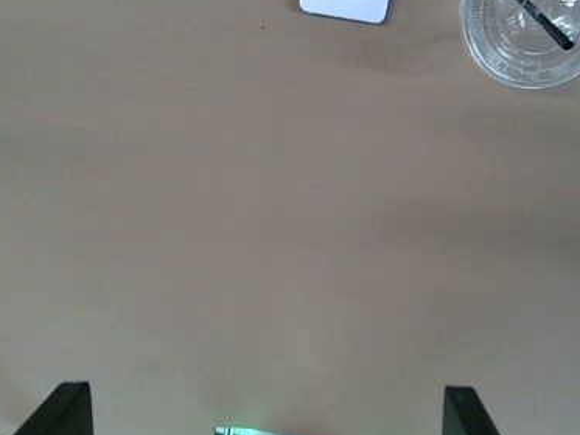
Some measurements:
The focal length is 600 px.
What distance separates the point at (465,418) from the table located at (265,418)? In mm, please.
623mm

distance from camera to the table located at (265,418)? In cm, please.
71.9cm

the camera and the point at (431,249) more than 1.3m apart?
no

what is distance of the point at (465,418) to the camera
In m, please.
0.130m

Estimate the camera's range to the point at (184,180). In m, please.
0.593m

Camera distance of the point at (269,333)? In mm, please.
664mm

